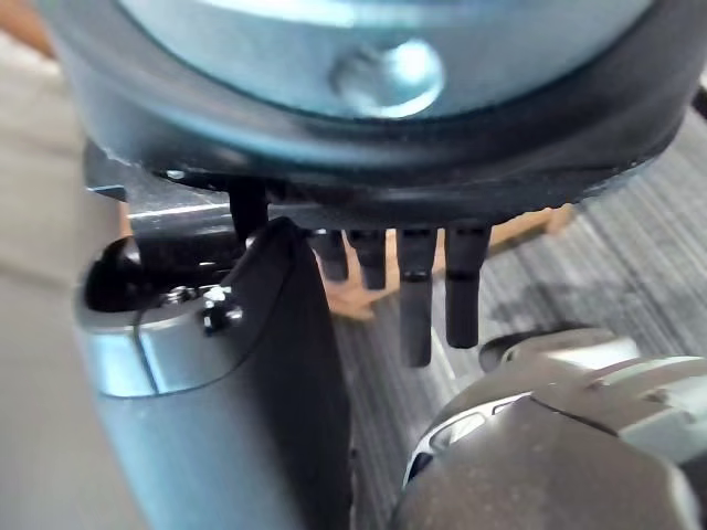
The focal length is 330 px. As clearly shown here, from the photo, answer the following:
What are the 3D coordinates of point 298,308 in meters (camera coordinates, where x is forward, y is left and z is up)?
(0.064, 0.012, -0.007)

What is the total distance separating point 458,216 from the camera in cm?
6.9

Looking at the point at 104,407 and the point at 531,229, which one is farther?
the point at 531,229

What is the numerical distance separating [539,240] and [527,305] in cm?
10.9

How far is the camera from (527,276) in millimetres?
545

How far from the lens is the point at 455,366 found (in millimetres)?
563

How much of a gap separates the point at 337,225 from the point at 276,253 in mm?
18

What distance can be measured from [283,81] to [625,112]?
0.051 m

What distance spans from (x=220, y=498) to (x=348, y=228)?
0.055 meters

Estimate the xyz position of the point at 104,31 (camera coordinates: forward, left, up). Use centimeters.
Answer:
(4.1, 3.2, 3.0)

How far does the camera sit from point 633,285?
0.491 meters

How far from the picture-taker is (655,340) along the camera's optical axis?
1.545 feet

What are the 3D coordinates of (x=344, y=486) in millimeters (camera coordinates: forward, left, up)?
(80, 4, -52)

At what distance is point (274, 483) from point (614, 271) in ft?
1.960

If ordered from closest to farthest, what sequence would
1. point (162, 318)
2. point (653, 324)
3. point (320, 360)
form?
point (162, 318)
point (320, 360)
point (653, 324)

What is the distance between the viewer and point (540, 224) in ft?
1.806

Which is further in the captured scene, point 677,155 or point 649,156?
point 677,155

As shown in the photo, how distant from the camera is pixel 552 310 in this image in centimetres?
52.5

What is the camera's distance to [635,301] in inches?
19.17

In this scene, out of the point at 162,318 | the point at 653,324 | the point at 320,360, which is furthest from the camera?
the point at 653,324

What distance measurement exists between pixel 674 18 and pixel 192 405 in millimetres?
88

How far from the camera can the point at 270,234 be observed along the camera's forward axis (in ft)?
0.202

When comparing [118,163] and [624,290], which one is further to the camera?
[624,290]
